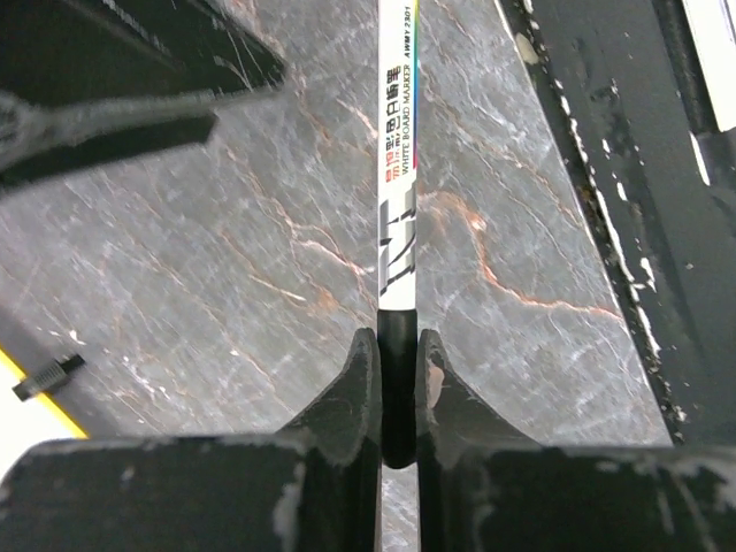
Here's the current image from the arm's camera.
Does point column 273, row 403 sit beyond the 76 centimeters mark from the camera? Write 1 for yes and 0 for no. 0
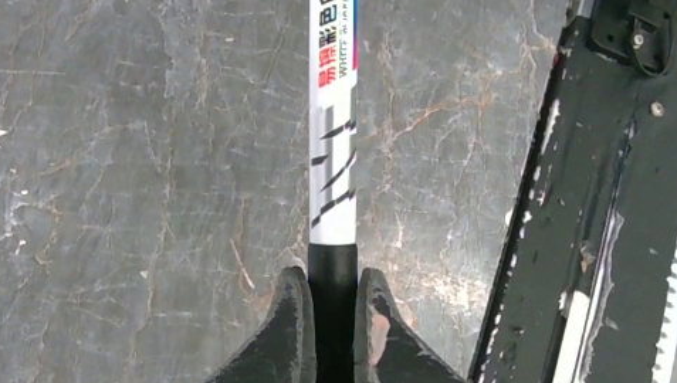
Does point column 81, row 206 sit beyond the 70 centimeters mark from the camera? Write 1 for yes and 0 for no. 0
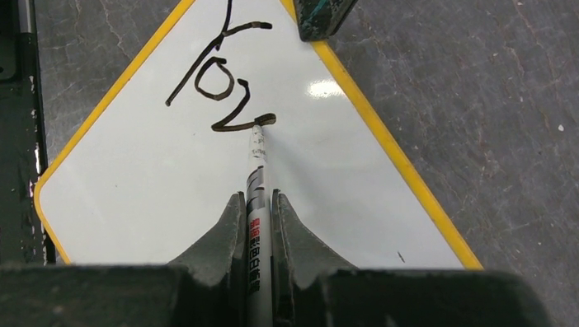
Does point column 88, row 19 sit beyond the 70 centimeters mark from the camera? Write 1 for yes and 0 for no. 0
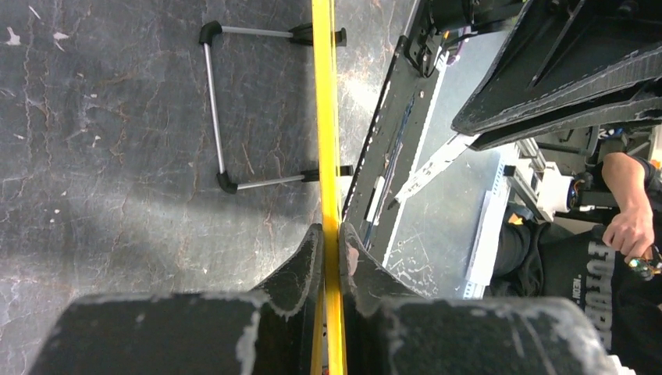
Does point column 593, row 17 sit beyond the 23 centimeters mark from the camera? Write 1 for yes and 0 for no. 0
